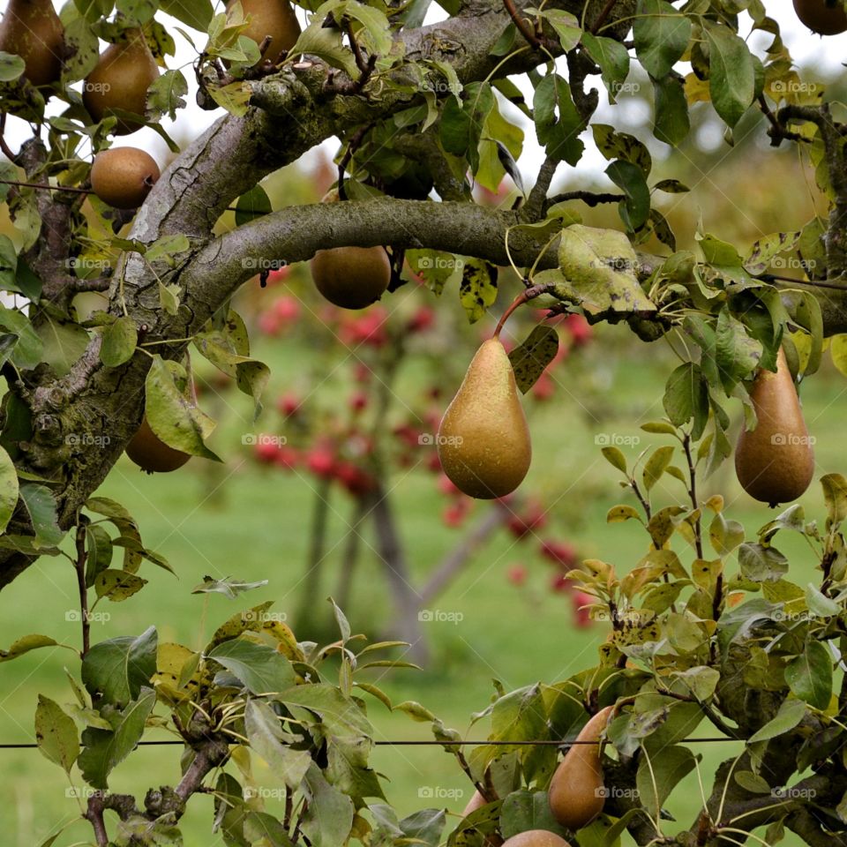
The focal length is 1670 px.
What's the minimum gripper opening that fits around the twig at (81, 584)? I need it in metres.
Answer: 0.005 m
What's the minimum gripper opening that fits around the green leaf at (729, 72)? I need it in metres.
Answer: 0.034 m
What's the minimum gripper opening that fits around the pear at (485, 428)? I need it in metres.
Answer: 0.063 m
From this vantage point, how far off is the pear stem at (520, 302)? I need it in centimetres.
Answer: 113.7 cm
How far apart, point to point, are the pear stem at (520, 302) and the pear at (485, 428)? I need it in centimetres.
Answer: 10.5 cm
